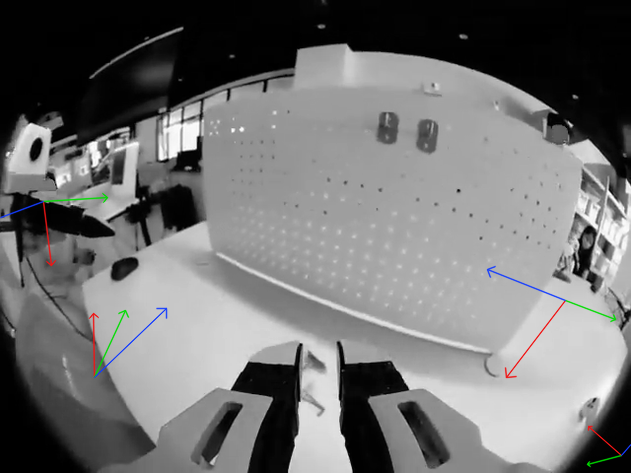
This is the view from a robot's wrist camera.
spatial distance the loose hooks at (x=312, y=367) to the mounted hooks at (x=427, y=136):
34.6 cm
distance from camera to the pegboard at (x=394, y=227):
27.5 cm
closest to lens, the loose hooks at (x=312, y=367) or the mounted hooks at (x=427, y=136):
the mounted hooks
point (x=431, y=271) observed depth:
27.2 cm
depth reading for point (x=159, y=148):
369.5 cm
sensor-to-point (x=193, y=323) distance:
29.9 cm
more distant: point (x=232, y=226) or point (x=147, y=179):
point (x=147, y=179)
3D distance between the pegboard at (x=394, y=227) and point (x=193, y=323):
36.4 cm
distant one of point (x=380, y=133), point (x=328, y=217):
point (x=328, y=217)
